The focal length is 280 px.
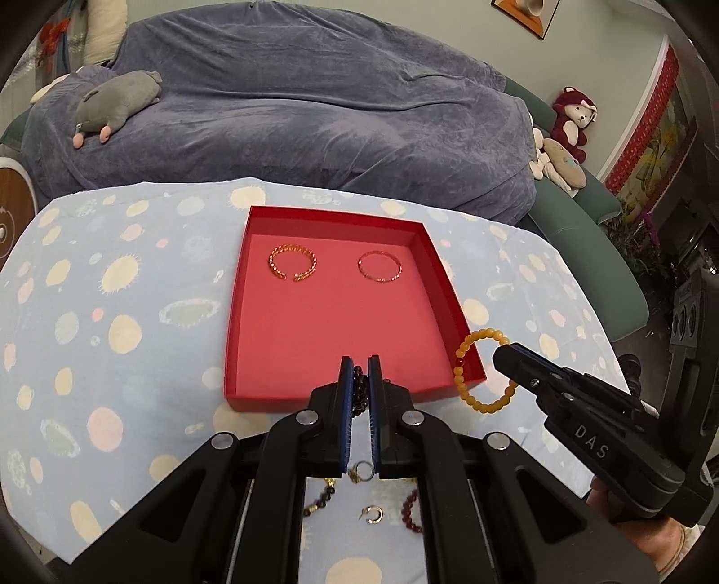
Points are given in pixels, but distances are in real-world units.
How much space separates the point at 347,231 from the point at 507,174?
1017 mm

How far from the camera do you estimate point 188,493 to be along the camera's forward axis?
0.04 m

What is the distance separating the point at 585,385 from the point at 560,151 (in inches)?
77.09

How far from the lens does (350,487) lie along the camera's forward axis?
0.652 feet

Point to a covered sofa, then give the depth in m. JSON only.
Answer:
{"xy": [292, 112], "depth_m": 0.794}

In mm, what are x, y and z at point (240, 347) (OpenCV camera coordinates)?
(-118, 55, 252)

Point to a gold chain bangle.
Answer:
(293, 262)

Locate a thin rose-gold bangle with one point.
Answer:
(380, 267)

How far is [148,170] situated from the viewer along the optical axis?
617 millimetres

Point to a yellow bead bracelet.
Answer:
[483, 373]

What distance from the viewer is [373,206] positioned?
0.47 metres

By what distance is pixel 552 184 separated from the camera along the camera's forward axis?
1245mm

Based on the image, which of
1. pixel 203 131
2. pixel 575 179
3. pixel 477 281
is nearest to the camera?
pixel 477 281

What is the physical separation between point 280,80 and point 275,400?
119.8cm

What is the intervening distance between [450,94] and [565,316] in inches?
45.96

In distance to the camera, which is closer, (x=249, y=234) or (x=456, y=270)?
(x=249, y=234)

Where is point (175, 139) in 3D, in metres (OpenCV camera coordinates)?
(-0.569, -0.472, 0.614)

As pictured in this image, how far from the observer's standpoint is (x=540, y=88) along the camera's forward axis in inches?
51.49

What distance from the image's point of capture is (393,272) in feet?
1.23

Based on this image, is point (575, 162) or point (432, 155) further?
point (575, 162)

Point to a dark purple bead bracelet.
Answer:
(359, 391)

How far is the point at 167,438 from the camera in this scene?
0.576ft
